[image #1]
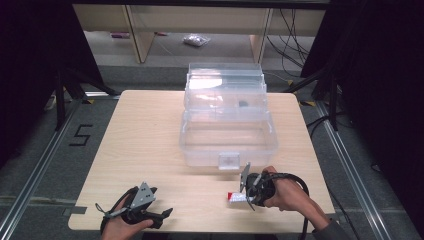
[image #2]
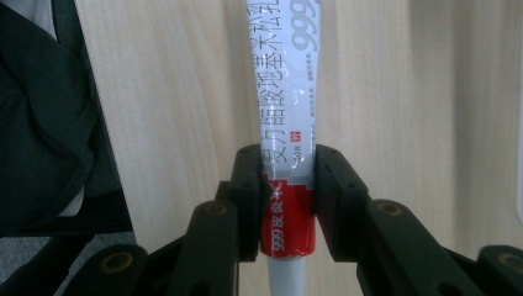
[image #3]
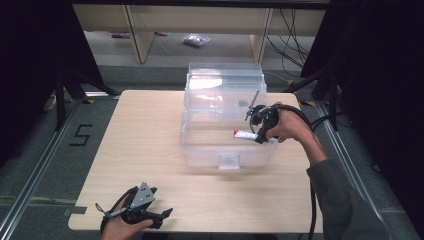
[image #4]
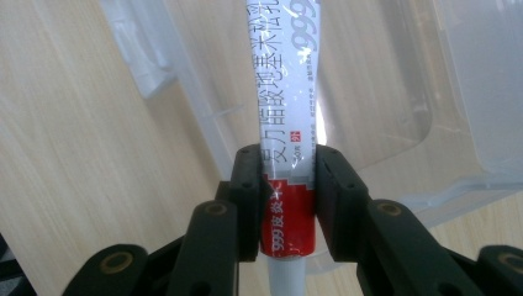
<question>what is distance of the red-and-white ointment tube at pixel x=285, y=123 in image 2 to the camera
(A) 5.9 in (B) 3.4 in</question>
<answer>B</answer>
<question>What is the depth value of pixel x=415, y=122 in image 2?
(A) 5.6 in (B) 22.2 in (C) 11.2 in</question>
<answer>A</answer>
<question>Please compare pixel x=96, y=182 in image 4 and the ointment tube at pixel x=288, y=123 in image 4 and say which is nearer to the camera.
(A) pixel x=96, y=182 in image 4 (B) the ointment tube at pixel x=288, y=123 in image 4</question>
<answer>B</answer>
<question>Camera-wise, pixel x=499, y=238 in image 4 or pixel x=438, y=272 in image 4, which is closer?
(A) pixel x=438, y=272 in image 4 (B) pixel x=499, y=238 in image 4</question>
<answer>A</answer>
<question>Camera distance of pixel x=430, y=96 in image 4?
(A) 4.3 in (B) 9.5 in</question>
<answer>B</answer>
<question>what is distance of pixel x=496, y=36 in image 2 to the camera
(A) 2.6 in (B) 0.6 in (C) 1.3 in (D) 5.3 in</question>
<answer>D</answer>
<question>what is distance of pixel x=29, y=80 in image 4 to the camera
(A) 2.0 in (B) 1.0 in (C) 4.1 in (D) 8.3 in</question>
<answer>D</answer>
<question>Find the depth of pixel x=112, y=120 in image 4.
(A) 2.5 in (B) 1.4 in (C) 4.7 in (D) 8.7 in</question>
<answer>D</answer>
